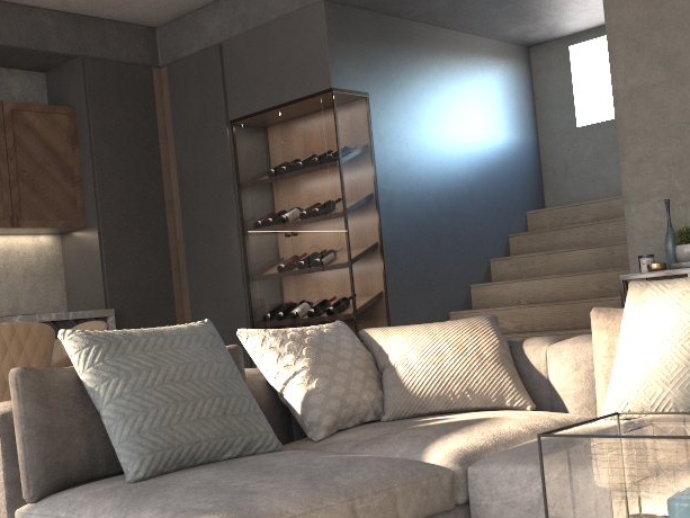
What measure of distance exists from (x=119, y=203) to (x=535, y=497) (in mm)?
5197

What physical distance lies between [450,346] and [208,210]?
13.3ft

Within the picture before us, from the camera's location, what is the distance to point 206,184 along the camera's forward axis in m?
7.20

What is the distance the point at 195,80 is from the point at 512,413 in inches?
186

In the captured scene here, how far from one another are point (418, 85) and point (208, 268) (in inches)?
77.9

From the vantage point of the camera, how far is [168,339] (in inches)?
110

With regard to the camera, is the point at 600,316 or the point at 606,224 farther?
the point at 606,224

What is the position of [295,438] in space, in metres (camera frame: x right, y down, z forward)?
(-0.17, 0.61, 3.37)

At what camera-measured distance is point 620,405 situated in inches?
113

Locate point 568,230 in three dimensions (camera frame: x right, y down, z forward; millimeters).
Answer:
(1626, -205, 7311)

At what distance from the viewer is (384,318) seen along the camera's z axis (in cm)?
649

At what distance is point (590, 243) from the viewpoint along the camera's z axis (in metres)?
7.20

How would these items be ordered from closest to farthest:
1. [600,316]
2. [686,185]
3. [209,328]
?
1. [209,328]
2. [600,316]
3. [686,185]

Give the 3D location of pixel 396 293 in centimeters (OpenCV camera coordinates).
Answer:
(34, 23, 661)

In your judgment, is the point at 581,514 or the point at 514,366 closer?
the point at 581,514

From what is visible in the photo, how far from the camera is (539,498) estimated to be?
244 cm

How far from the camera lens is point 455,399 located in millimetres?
3308

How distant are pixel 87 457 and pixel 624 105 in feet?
13.7

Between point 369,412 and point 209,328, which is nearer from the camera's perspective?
point 209,328

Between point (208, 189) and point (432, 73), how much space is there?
1.80 m

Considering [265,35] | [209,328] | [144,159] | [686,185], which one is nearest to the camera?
[209,328]

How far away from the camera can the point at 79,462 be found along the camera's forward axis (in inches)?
103

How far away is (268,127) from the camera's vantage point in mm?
6785
